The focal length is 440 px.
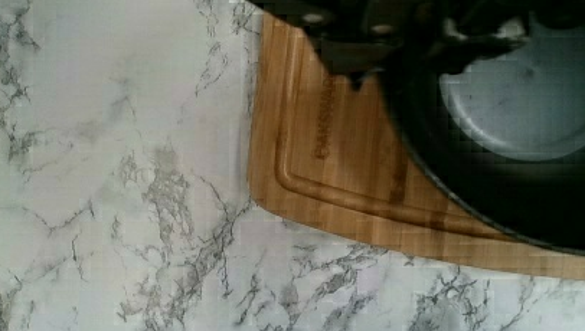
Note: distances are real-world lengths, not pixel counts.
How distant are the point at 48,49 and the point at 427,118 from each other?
237 millimetres

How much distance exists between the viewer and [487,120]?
23.2 centimetres

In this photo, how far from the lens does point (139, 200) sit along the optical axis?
27.3 cm

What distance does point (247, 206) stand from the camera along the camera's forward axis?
263 mm

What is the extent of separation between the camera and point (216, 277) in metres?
0.26

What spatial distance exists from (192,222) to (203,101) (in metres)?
0.07

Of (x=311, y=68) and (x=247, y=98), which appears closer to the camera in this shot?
(x=311, y=68)

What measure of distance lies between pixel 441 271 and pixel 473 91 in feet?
0.33

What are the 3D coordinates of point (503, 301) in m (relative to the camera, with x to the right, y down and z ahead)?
(0.115, 0.074, 0.243)

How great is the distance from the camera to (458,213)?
9.11 inches

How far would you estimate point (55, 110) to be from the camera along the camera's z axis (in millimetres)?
283

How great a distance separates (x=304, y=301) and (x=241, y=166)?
87mm

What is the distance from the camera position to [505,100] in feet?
0.76

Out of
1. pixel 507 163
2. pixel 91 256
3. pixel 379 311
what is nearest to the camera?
pixel 507 163

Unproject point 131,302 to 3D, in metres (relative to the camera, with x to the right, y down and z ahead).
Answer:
(-0.097, 0.083, 0.271)

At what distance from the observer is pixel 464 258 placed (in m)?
0.23

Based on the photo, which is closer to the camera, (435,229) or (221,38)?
(435,229)

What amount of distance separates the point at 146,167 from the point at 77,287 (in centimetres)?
8.5

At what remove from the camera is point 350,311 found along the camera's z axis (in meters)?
0.25

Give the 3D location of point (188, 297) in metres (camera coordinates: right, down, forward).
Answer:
(-0.062, 0.078, 0.266)

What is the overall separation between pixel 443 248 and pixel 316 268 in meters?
0.07

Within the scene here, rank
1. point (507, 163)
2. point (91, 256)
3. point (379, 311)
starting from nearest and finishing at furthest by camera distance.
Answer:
point (507, 163)
point (379, 311)
point (91, 256)
